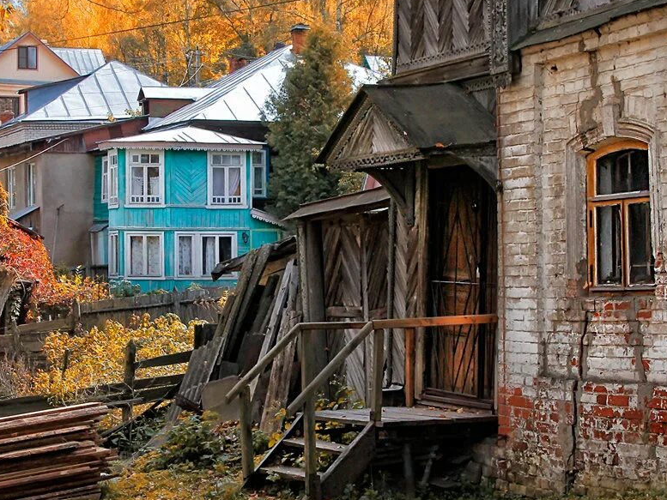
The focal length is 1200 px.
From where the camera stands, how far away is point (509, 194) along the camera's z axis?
1174 centimetres

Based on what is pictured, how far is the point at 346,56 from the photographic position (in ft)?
134

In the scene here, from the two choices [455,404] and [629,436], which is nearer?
[629,436]

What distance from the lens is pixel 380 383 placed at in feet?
37.8

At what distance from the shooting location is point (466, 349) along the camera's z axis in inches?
505

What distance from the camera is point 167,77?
2468 inches

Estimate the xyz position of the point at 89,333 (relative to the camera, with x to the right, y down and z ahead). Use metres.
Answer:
(-5.46, 1.86, 26.66)

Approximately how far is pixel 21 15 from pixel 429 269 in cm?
5503

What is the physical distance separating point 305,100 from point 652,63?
29736mm

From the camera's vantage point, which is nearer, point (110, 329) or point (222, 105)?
point (110, 329)

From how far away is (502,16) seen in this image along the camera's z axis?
1171 cm

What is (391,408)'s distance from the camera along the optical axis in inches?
514

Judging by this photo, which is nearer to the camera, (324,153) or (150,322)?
(324,153)

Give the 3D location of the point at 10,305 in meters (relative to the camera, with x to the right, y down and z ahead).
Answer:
(-8.27, 1.43, 30.44)

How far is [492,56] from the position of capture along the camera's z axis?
11837mm

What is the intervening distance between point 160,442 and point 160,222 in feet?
84.8

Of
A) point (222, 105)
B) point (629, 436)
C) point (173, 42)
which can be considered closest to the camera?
point (629, 436)

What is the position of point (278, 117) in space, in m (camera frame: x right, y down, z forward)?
(-1.86, -4.48, 40.46)

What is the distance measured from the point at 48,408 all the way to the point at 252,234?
2578 cm

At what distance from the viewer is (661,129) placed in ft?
33.1

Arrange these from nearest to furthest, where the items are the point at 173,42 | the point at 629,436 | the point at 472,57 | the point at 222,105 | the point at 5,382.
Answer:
the point at 629,436 → the point at 472,57 → the point at 5,382 → the point at 222,105 → the point at 173,42

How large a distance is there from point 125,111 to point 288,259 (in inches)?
1453

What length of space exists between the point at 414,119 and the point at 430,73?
1493mm
